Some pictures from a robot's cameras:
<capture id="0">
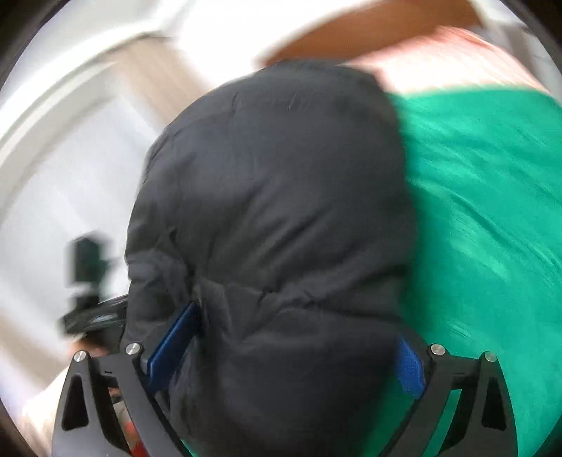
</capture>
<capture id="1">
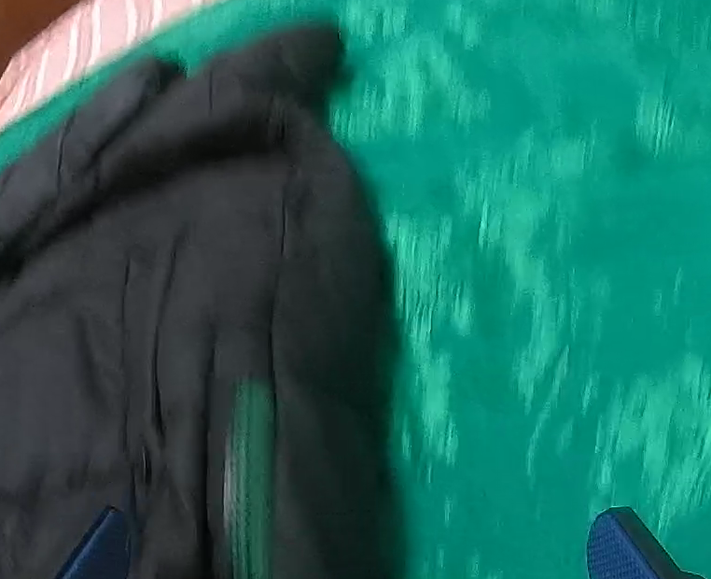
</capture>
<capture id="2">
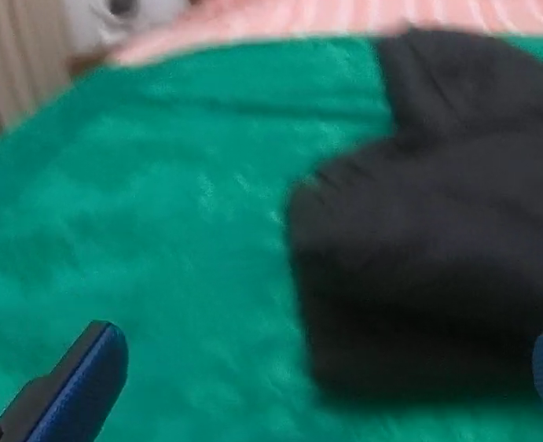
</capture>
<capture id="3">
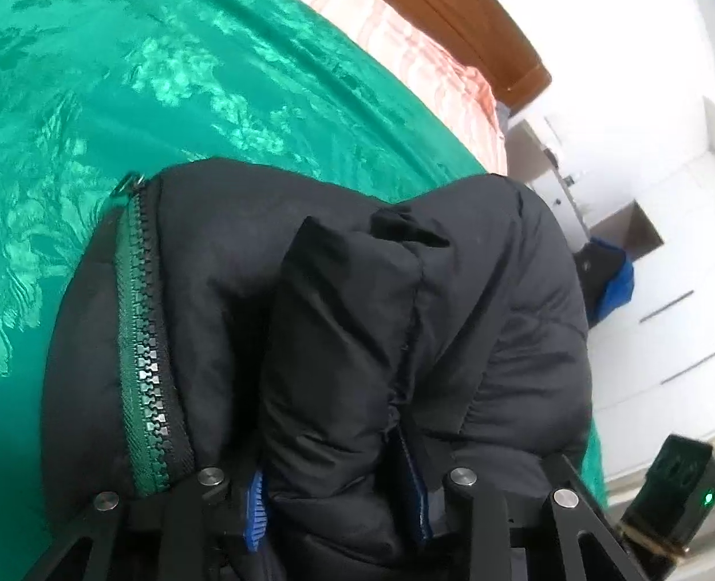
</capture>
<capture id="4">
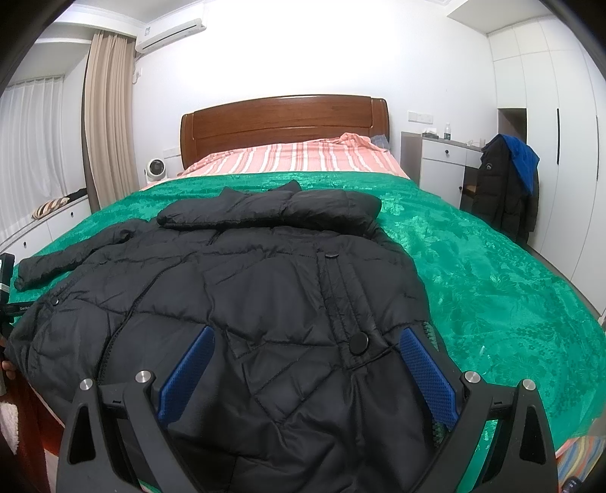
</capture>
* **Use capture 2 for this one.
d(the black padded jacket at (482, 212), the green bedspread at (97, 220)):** 0.44 m
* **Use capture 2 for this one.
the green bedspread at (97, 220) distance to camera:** 0.55 m
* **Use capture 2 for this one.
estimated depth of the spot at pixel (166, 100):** 0.83 m
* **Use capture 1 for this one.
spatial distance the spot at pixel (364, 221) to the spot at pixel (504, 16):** 0.24 m
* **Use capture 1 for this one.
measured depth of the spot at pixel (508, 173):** 0.26 m
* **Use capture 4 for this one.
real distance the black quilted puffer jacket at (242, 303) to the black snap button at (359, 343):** 0.10 m
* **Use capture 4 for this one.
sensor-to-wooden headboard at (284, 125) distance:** 1.72 m
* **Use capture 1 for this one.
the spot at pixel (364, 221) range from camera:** 0.25 m
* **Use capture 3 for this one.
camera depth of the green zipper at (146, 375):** 0.09 m
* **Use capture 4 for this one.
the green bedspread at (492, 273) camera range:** 0.28 m
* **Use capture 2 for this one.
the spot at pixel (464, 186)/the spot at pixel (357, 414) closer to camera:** the spot at pixel (464, 186)
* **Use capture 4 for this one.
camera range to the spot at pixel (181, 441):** 0.09 m
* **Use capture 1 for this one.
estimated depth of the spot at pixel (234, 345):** 0.17 m
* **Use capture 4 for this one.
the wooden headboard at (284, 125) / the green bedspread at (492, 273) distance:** 1.92 m
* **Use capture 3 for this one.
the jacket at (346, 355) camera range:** 0.08 m
